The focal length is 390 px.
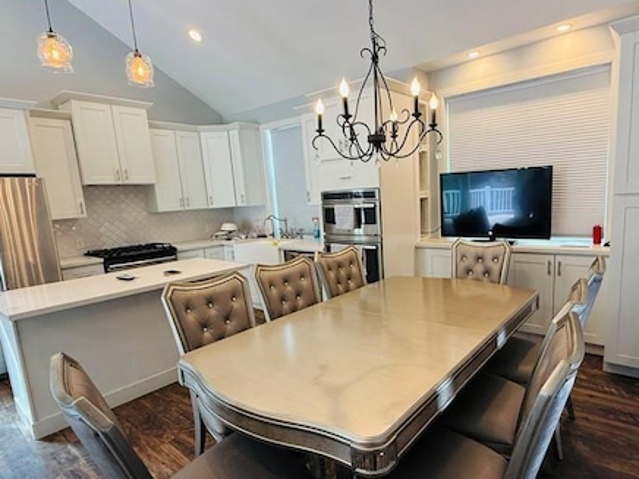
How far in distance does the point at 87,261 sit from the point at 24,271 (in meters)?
0.65

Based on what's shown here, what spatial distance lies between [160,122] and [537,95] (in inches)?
179

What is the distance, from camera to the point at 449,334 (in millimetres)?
1720

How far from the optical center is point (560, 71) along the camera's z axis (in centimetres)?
324

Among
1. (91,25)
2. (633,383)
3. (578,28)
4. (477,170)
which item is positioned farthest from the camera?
(91,25)

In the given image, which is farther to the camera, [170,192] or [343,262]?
[170,192]

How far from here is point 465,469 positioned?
4.21 feet

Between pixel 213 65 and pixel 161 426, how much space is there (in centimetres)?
420

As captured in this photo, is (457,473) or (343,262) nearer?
(457,473)

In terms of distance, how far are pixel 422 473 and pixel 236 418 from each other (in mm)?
676

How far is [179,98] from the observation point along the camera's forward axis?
592 cm

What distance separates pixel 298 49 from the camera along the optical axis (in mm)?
4284

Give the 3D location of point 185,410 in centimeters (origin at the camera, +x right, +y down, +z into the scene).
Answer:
(-94, 125, 292)

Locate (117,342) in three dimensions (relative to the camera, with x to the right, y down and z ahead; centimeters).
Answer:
(-147, 78, 311)

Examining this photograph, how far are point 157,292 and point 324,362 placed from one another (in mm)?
2126

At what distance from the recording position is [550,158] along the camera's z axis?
3495 mm

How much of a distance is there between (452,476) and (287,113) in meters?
4.91

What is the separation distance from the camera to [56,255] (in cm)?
415

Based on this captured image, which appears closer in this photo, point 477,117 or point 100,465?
point 100,465

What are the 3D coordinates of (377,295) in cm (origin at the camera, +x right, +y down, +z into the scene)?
(40, 38, 255)

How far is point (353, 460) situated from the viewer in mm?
1066

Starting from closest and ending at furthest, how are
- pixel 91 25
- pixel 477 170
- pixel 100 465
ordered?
pixel 100 465, pixel 477 170, pixel 91 25

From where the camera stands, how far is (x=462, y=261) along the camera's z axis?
118 inches
